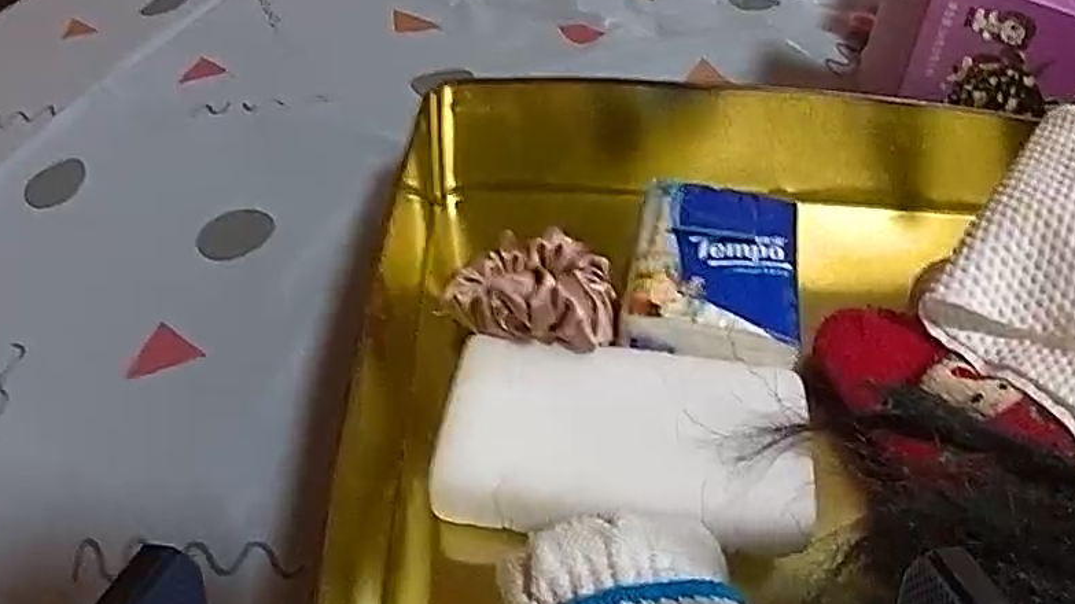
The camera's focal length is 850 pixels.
Question: Would the blue tissue pack appear on the left or right if this photo were shown mirrored?
Answer: left

Question: If the camera were level and pointing due north, would the blue tissue pack be toward the west or east?
Answer: east

